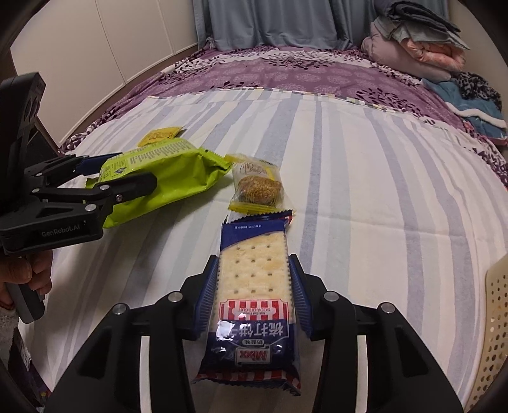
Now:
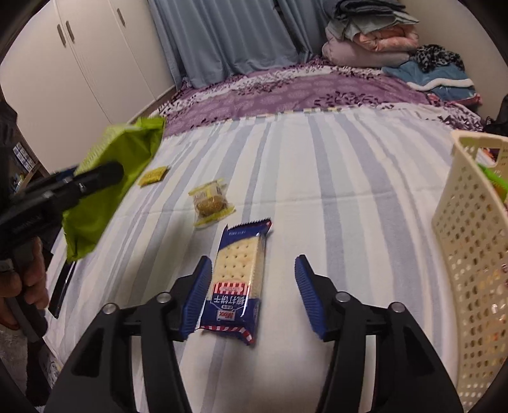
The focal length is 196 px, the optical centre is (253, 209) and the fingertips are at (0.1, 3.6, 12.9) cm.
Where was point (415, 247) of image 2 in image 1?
[475, 307]
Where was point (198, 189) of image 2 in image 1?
[248, 160]
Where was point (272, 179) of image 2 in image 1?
[342, 180]
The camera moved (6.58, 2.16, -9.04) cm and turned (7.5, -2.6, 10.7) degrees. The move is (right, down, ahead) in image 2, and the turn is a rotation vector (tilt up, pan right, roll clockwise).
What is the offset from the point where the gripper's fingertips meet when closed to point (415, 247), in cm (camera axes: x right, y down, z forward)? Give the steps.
Match in image 1: (475, 307)
Lens distortion: too large to triangulate
Estimated depth ≈ 14.1 cm
Right of the camera ≈ 16.0 cm
Down from the camera ≈ 3.8 cm
Offset = (right, down, depth) − fingertips = (16.0, 3.8, 14.1) − (0.1, 3.6, 12.9) = (15.9, 0.2, 1.2) cm
Between the fingers? no
